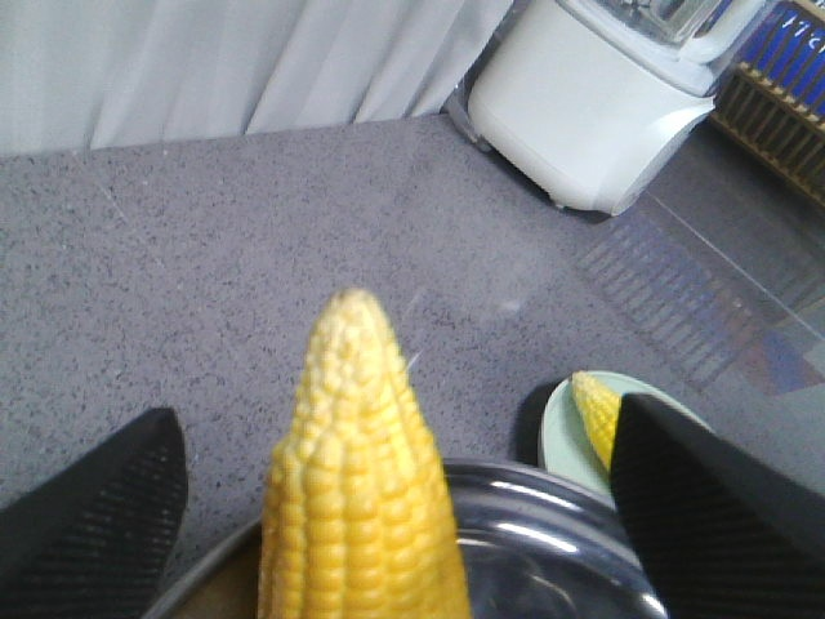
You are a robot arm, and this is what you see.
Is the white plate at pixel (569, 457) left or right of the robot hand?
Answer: Right
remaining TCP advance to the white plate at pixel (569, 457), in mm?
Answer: About 232 millimetres
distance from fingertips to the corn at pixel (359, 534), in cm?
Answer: About 1.9 centimetres
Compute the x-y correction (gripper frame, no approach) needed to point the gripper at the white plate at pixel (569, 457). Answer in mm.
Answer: Right by 112 millimetres, then down by 179 millimetres
